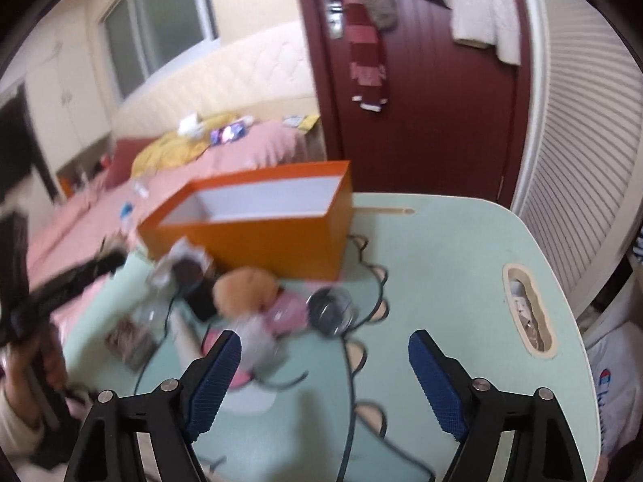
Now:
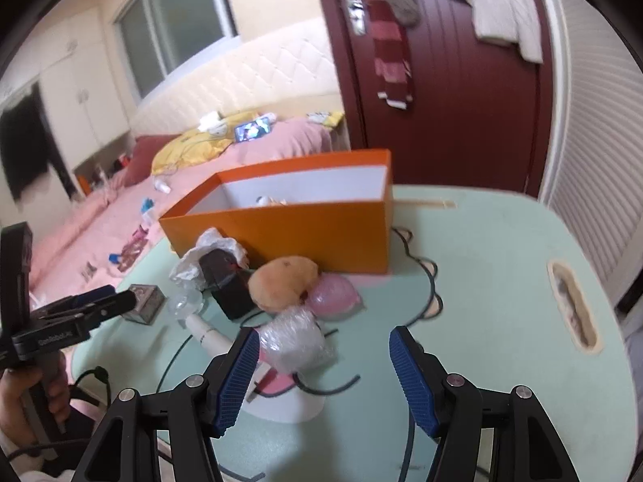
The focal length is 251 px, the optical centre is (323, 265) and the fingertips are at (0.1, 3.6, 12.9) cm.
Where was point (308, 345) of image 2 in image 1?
[262, 345]
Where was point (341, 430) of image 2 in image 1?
[290, 420]
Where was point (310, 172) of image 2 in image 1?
[274, 182]
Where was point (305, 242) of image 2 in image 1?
[265, 251]
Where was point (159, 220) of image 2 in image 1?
[137, 228]
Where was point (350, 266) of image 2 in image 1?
[305, 273]
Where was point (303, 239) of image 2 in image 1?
[263, 249]
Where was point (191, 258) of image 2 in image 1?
[164, 266]
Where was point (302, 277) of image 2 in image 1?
[259, 285]
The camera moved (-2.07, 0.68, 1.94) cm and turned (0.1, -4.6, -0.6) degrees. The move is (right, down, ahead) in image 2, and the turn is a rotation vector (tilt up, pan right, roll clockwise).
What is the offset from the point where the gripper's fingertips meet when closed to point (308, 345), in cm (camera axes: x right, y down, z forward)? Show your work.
In image 1: (262, 345)
Lens distortion: too large to triangulate
Estimated depth ≈ 14.3 cm
Right of the camera = (x - centre x) * depth / focal length = (308 - 323) * 14.3 / 251 = -0.9 cm
Down from the camera = (y - centre y) * depth / focal length = (345 - 265) * 14.3 / 251 = 4.6 cm
Offset = (right, down, depth) - fingertips = (-0.9, 4.6, 14.3) - (0.1, 3.6, 12.9) = (-1.0, 1.0, 1.4) cm
Between the fingers? maybe
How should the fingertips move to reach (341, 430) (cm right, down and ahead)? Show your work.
In image 1: (290, 420)
Lens distortion: too large to triangulate
Estimated depth ≈ 11.8 cm
Right of the camera ≈ 1.0 cm
Down from the camera ≈ 9.2 cm
Offset = (right, down, depth) - fingertips = (1.0, 9.2, 11.8) - (0.1, 3.6, 12.9) = (0.9, 5.6, -1.1) cm
Between the fingers? no
